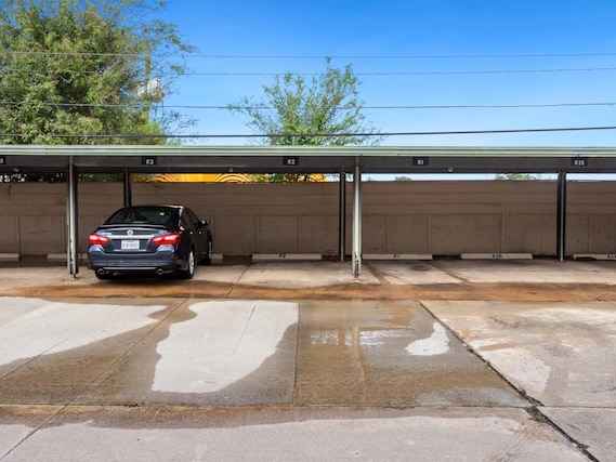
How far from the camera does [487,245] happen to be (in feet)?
47.7

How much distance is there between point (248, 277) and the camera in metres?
10.6

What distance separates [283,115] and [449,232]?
9.76 metres

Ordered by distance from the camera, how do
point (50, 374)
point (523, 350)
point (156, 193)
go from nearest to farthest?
point (50, 374) < point (523, 350) < point (156, 193)

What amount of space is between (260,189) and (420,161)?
5.15 metres

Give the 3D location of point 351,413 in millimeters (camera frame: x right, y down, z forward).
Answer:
(339, 1439, 3854)

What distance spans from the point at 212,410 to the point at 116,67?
50.4ft

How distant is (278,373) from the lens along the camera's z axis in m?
4.74

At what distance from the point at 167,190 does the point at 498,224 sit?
9.75 metres

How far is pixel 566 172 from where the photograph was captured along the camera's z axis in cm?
1396

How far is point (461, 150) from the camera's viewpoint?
949 cm

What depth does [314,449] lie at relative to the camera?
327 centimetres

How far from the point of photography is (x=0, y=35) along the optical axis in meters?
14.9

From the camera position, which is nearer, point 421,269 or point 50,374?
point 50,374

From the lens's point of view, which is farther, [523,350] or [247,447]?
[523,350]

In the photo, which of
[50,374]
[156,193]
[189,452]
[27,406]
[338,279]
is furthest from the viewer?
[156,193]

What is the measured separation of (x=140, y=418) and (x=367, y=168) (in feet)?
30.4

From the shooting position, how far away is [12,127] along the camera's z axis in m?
14.5

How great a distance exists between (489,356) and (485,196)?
9.98 meters

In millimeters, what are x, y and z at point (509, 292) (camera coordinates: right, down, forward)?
(3661, 1123, 9005)

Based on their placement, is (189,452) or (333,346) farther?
(333,346)

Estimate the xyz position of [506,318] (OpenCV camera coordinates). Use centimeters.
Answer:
(280, 124, 700)

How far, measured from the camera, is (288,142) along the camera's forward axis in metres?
19.9
